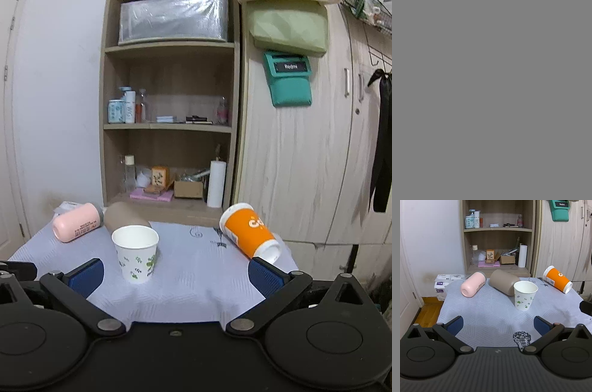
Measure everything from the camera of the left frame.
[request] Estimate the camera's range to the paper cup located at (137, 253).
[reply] approximately 0.313 m
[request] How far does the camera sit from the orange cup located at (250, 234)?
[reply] approximately 0.422 m
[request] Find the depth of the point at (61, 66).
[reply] approximately 0.978 m
